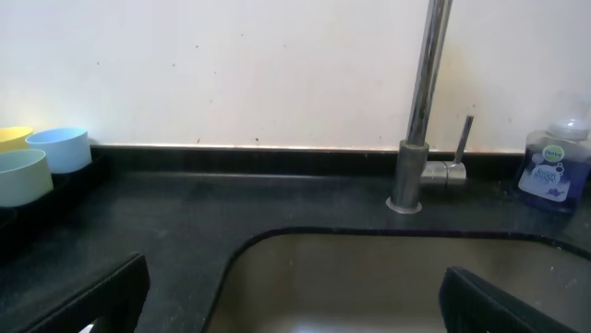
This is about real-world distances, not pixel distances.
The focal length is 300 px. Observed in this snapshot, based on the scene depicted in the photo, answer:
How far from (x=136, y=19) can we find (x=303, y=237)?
1.283ft

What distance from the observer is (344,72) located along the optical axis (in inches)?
18.16

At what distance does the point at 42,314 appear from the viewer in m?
0.063

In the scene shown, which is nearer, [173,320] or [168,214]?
[173,320]

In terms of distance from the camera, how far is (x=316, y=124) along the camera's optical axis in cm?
49.6

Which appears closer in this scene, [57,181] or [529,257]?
[529,257]

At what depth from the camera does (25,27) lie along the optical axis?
1.457 ft

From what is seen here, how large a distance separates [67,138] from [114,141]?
0.215 ft

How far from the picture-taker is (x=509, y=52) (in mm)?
444

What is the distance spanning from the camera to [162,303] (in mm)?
279

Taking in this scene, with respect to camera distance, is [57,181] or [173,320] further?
[57,181]

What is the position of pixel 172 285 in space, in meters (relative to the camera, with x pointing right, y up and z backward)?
(-0.121, -0.115, -0.299)

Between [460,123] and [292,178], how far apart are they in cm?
28.9

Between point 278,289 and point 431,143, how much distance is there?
0.342 m

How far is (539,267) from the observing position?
1.196 feet

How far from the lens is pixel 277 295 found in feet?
1.226

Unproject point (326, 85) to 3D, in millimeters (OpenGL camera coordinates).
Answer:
(50, 130, -470)

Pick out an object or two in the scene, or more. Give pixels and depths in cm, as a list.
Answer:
- faucet (420, 110): 37.2 cm
- blue soap bottle (554, 171): 40.9 cm
